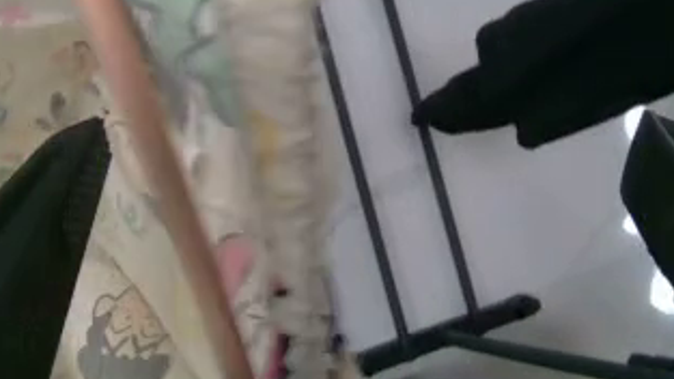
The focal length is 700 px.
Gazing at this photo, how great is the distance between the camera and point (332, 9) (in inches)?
47.32

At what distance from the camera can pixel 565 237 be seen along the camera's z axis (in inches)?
52.53

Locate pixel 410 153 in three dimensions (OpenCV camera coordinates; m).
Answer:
(0.126, -0.065, 1.238)

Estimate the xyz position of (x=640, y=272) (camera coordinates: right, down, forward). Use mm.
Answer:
(592, 161, 1389)

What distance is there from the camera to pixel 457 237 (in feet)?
4.119

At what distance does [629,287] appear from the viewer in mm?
1374

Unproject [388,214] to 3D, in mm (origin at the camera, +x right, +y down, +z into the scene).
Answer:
(86, 41, 1214)

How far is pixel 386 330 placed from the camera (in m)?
1.190

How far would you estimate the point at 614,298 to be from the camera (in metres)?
1.360

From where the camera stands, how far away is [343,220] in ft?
3.868

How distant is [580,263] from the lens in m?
1.339

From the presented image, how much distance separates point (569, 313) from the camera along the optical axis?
4.338 ft
